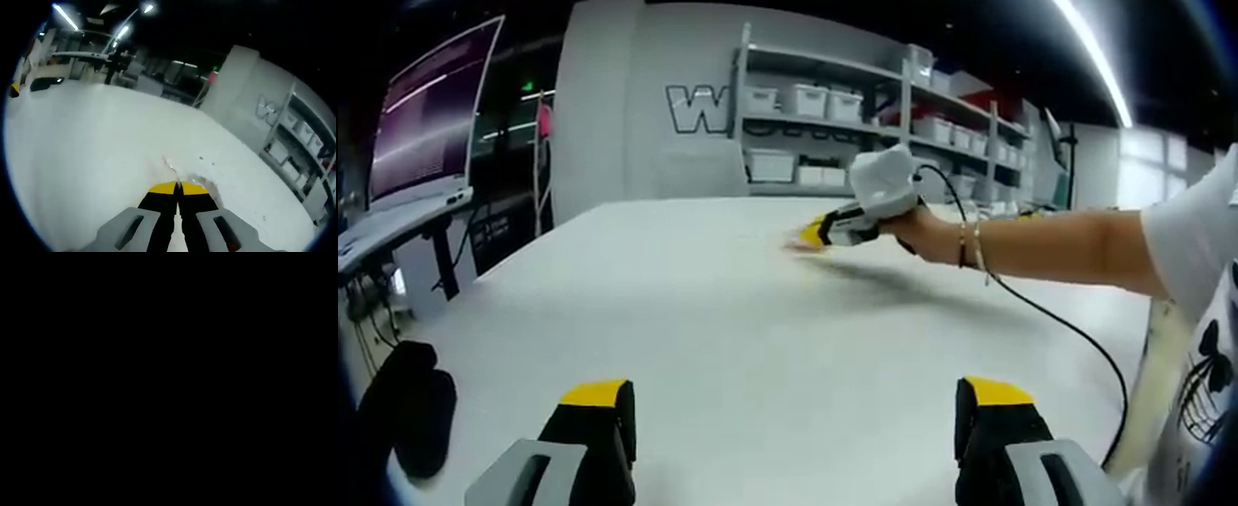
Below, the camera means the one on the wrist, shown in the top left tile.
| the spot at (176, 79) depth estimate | 342.2 centimetres |
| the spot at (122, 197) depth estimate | 10.6 centimetres |
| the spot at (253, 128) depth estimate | 176.3 centimetres |
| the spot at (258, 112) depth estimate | 179.4 centimetres |
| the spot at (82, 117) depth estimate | 18.1 centimetres |
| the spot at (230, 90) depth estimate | 216.4 centimetres |
